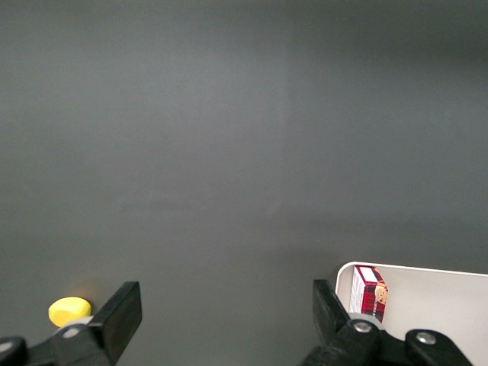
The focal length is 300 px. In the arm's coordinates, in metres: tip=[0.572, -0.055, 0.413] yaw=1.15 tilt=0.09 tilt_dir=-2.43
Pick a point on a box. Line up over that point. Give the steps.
Box: at (368, 290)
Spot straight below the gripper: (255, 186)
Gap right in the picture ~ 0.197 m
Gap up in the picture ~ -0.173 m
Picture right, in the arm's axes = (cos(yaw), sin(yaw)) = (cos(1.15), sin(1.15)) = (0.408, 0.913)
Picture up, in the arm's axes = (-sin(yaw), cos(yaw)) = (-0.913, 0.408)
Move = gap right * picture right + gap up * picture up = 0.197 * (0.408, 0.913) + (-0.173) * (-0.913, 0.408) = (0.238, 0.109) m
Goal = tip + move = (0.572, -0.055) + (0.238, 0.109) = (0.810, 0.054) m
Length of the move = sqrt(0.238**2 + 0.109**2) = 0.262 m
Lined up before the move (within 0.02 m)? 0.262 >= 0.02, so no
